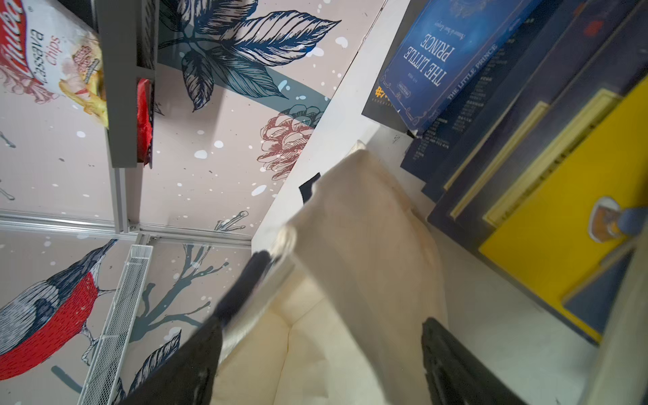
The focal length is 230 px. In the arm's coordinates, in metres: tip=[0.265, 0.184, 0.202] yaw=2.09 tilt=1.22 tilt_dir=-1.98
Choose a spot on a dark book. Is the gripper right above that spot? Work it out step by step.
Dark book: pixel (586, 34)
Going straight down, the gripper lands at: (520, 317)
Gap right in the image: about 0.096 m
Gap up in the image: about 0.149 m
Image right, in the arm's axes = (cos(yaw), sin(yaw)) = (cos(2.09), sin(2.09)) = (-0.496, 0.868)
Image up, in the arm's axes = (-sin(yaw), cos(yaw)) = (-0.868, -0.496)
Move = gap right * image right + gap up * image up = 0.096 * (-0.496, 0.868) + 0.149 * (-0.868, -0.496) = (-0.177, 0.009) m
New position = tip + move = (0.265, 0.184) + (-0.177, 0.009) = (0.088, 0.193) m
Distance to move = sqrt((-0.177)^2 + 0.009^2) = 0.177 m
Lined up (within 0.02 m)? 0.177 >= 0.02, so no
